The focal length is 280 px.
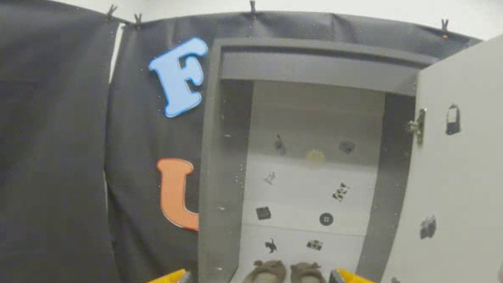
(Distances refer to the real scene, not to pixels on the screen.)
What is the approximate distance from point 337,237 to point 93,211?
0.932 meters

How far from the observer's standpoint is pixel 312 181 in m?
0.719

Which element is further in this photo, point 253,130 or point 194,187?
point 194,187

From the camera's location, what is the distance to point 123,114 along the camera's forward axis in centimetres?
106.3

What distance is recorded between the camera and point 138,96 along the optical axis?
107.9 centimetres

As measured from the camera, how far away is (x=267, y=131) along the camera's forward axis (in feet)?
2.473

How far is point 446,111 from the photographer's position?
0.307 meters

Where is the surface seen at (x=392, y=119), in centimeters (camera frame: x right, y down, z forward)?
(33.1, -6.7, 59.9)

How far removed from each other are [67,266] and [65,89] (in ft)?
2.603

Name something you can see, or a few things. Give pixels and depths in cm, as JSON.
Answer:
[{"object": "grey shoe cabinet", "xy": [225, 198], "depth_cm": 57.0}]

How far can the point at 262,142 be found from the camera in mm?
754

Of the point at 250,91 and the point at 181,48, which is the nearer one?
the point at 250,91

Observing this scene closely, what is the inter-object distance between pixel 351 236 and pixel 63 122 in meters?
1.076

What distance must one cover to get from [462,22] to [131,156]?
155.3cm

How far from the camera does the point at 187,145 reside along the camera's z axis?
1027 mm

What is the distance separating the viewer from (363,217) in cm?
68.0

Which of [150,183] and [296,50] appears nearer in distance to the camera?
[296,50]

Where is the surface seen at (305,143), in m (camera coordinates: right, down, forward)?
(0.142, 0.005, 0.731)
